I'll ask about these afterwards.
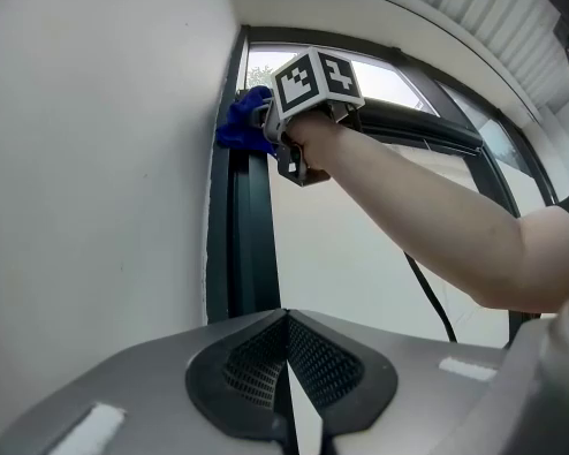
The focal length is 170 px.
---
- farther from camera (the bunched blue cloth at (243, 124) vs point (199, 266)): The bunched blue cloth at (243, 124)
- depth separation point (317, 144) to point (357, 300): 10.4 centimetres
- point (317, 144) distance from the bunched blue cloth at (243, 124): 14.0 centimetres
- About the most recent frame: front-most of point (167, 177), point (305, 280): Point (167, 177)
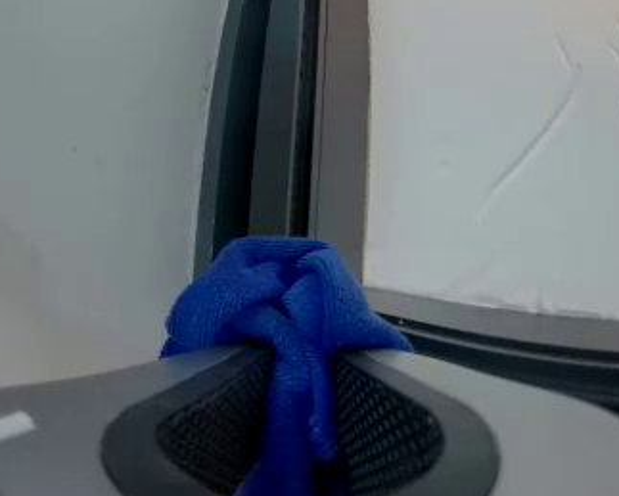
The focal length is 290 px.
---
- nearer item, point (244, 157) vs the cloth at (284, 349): The cloth at (284, 349)
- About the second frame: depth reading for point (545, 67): 12.0 centimetres
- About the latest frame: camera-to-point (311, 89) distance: 15.5 centimetres
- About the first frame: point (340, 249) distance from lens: 33.2 centimetres
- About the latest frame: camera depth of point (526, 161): 13.6 centimetres
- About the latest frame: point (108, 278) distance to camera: 18.8 centimetres
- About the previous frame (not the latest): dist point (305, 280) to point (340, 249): 9.3 centimetres
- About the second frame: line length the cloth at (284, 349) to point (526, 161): 15.9 centimetres
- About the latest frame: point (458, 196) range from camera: 16.5 centimetres
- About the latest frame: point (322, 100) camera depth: 16.4 centimetres
